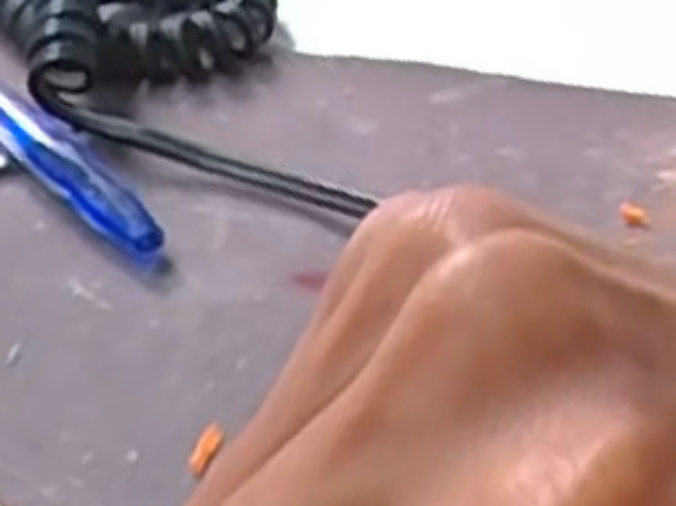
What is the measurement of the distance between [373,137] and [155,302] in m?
0.074

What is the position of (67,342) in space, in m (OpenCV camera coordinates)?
(-0.054, 0.018, 0.299)

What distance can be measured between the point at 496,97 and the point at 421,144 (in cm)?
2.4

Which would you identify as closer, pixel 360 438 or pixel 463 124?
pixel 360 438

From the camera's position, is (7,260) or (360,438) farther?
(7,260)

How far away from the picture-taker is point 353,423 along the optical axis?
142 mm

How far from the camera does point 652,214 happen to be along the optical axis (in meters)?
0.324

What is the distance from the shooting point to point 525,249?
0.456 ft

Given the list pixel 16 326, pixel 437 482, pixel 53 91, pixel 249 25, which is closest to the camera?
pixel 437 482

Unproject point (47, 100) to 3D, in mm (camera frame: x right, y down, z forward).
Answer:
(-68, -36, 342)

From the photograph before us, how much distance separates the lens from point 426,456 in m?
0.136

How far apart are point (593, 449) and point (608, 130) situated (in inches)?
9.08

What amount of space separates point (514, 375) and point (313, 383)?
3.2cm

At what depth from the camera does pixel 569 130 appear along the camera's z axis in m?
0.346

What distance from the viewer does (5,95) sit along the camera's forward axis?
1.149 feet

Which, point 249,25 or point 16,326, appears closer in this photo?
point 16,326

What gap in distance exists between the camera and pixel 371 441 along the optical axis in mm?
140

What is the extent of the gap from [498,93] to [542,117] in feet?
0.048

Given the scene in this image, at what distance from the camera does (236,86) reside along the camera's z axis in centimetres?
37.1

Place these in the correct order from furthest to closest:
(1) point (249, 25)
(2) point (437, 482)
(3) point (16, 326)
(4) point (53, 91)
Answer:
1. (1) point (249, 25)
2. (4) point (53, 91)
3. (3) point (16, 326)
4. (2) point (437, 482)

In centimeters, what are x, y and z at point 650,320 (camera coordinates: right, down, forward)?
(3.1, 0.7, 14.5)

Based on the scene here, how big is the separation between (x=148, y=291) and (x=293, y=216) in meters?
0.037

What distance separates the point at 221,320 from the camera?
303mm
